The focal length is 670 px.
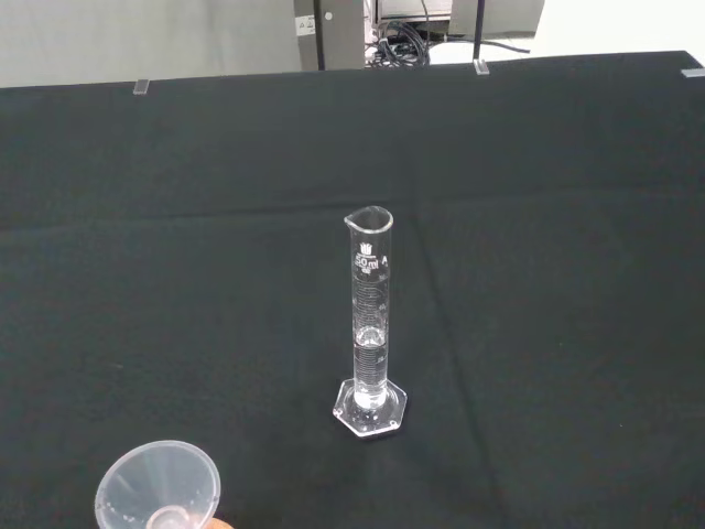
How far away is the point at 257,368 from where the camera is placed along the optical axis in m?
0.587

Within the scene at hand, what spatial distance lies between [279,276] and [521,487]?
1.004 ft

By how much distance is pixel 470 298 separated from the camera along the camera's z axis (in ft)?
2.132

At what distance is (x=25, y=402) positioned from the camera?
0.563 m

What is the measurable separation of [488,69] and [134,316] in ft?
2.124

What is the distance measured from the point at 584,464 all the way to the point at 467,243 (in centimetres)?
26.9

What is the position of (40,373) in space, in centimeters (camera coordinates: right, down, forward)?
(-27.2, 9.3, 58.7)

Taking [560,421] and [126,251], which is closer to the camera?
[560,421]

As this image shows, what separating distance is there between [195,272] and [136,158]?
23.8 cm

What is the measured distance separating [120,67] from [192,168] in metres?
1.128

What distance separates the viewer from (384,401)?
54.3cm

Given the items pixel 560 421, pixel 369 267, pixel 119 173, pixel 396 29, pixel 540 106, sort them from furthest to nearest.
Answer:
1. pixel 396 29
2. pixel 540 106
3. pixel 119 173
4. pixel 560 421
5. pixel 369 267

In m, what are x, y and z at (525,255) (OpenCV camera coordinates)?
(0.176, -0.011, 0.696)

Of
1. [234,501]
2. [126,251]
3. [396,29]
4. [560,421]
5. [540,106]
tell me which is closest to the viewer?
[234,501]

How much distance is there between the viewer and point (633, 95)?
945mm

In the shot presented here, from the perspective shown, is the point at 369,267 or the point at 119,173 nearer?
the point at 369,267

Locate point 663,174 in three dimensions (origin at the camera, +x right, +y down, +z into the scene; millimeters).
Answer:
(363, -107, 800)

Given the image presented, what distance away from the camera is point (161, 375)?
1.911 feet

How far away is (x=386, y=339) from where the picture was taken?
1.623 ft

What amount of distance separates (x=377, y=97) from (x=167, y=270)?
1.386 ft

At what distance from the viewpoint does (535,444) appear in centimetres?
52.8

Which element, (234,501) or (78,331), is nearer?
(234,501)

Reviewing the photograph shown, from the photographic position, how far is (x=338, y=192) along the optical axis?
2.561 feet
